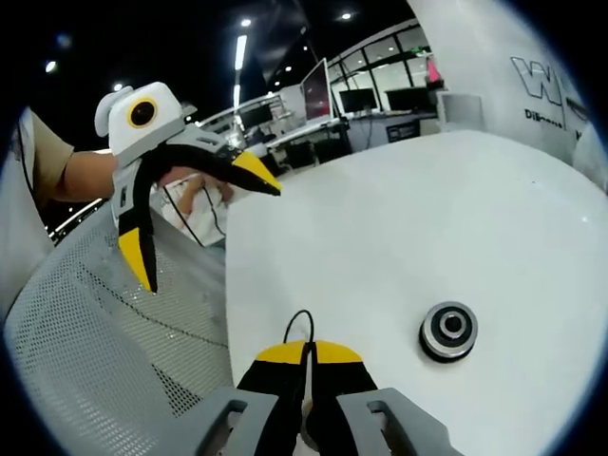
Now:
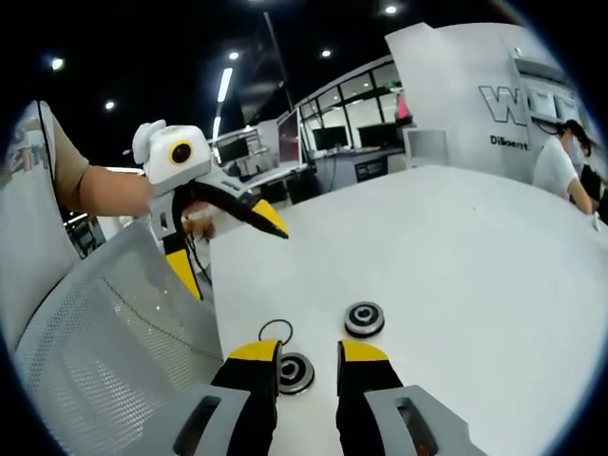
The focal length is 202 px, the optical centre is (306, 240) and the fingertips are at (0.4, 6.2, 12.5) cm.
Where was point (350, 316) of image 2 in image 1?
[431, 325]
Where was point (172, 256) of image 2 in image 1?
[125, 236]
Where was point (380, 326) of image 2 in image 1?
[470, 347]
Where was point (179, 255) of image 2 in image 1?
[132, 235]
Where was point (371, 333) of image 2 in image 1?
[457, 357]
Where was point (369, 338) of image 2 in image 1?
[450, 360]
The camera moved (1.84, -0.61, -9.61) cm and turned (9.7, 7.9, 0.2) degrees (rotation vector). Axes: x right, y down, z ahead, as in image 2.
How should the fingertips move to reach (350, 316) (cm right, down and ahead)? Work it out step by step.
Same point in image 1: (431, 325)
Lens distortion: too large to triangulate
Depth ≈ 19.6 cm
Right of the camera ≈ 4.5 cm
Down from the camera ≈ 7.9 cm
From the fingertips = (right, down, depth) - fingertips = (4.5, 7.9, 19.6) - (0.4, 6.2, 12.5) = (4.1, 1.7, 7.1) cm
Would the fingertips close on that exact spot? no
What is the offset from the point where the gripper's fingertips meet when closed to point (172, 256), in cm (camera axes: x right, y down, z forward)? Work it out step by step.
Same point in image 1: (125, 236)
Lens distortion: too large to triangulate
Depth ≈ 14.8 cm
Right of the camera ≈ -11.7 cm
Down from the camera ≈ 1.3 cm
From the fingertips = (right, down, depth) - fingertips = (-11.7, 1.3, 14.8) - (0.4, 6.2, 12.5) = (-12.1, -4.9, 2.3) cm
Would the fingertips close on that exact spot? no
